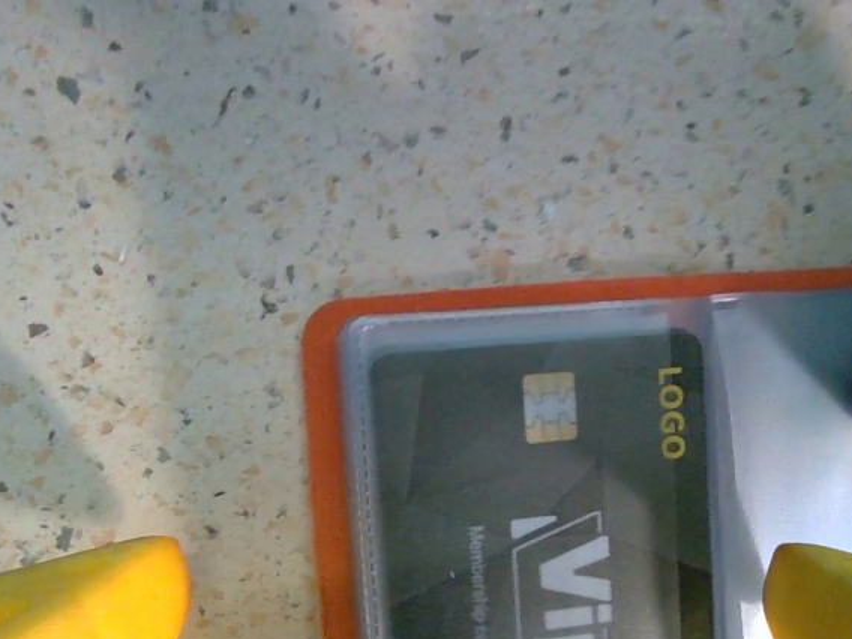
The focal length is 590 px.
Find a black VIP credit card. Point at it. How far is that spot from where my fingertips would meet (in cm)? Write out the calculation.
Where the fingertips would meet: at (474, 573), depth ~ 9.3 cm
Black VIP credit card: at (542, 468), depth ~ 10.1 cm
Forward = object depth - fingertip depth = 10.1 - 9.3 = 0.8 cm
Right of the fingertips ~ 1.2 cm
Down from the fingertips ~ -1.5 cm
Straight-line distance = sqrt(forward**2 + right**2 + down**2) = sqrt(0.8**2 + 1.2**2 + (-1.5)**2) = 2.1 cm
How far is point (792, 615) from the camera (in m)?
0.087
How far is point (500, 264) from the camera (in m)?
0.105
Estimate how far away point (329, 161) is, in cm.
10.1
